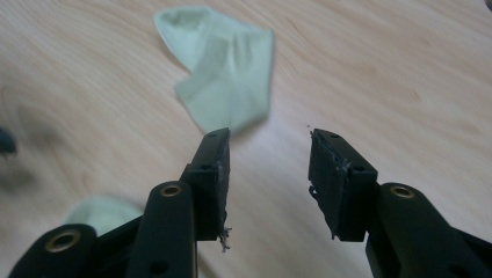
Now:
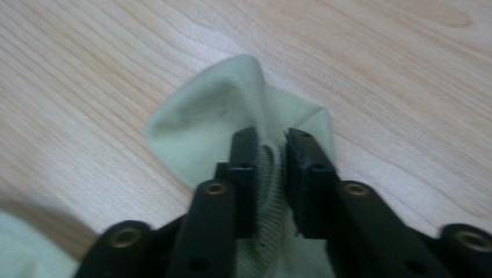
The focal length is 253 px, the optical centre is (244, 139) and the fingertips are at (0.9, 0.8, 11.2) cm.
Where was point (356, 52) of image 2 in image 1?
[341, 115]
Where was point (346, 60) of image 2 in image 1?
[334, 119]
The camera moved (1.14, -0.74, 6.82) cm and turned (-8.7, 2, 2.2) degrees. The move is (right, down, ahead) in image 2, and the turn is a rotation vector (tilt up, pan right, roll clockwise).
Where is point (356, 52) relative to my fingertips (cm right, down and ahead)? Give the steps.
Match in image 1: (341, 115)
Lens distortion: small
Corrected for the turn = (341, 115) rotated by (8.7, -2, -2.2) degrees = (332, 72)
Parallax in x = 332 - 356 = -24 px
Pixels from centre = 332 - 244 = 88 px
Depth = (focal length × move right - pixels from centre × move ahead) / parallax = (253 × 1.14 - 88 × 6.82) / (-24) = (288.42 - 600.16) / (-24) = -311.74 / (-24) = 13.0 cm
Right of the camera = (x - centre x) × depth / focal length = (356 - 244) × 13.0 / 253 = 5.8 cm
Down from the camera = (y - centre y) × depth / focal length = (52 - 139) × 13.0 / 253 = -4.5 cm
Offset = (right, down, depth) - fingertips = (5.8, -4.5, 13.0) - (0.9, 0.8, 11.2) = (4.9, -5.3, 1.8) cm
Is that point where the fingertips would close? no
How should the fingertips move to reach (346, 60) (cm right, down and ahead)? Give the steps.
Match in image 1: (334, 119)
Lens distortion: small
Corrected for the turn = (334, 119) rotated by (8.7, -2, -2.2) degrees = (325, 77)
Parallax in x = 325 - 346 = -21 px
Pixels from centre = 325 - 244 = 81 px
Depth = (focal length × move right - pixels from centre × move ahead) / parallax = (253 × 1.14 - 81 × 6.82) / (-21) = (288.42 - 552.42) / (-21) = -264 / (-21) = 12.6 cm
Right of the camera = (x - centre x) × depth / focal length = (346 - 244) × 12.6 / 253 = 5.1 cm
Down from the camera = (y - centre y) × depth / focal length = (60 - 139) × 12.6 / 253 = -3.9 cm
Offset = (right, down, depth) - fingertips = (5.1, -3.9, 12.6) - (0.9, 0.8, 11.2) = (4.2, -4.7, 1.4) cm
Is that point where the fingertips would close? no
